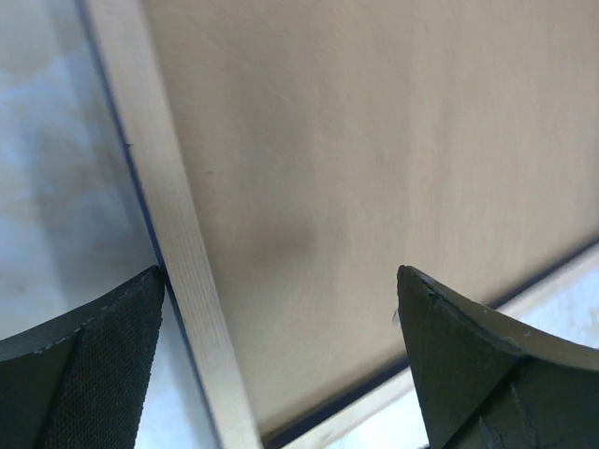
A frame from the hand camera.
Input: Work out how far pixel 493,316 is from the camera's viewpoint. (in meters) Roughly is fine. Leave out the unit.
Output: 0.10
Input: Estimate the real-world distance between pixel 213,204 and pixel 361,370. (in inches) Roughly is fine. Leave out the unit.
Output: 5
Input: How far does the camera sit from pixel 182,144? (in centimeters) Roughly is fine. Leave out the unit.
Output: 14
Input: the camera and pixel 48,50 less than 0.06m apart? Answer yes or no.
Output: No.
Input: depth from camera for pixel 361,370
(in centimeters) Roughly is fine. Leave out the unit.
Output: 22
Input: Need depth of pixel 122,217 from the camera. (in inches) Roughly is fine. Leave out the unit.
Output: 5
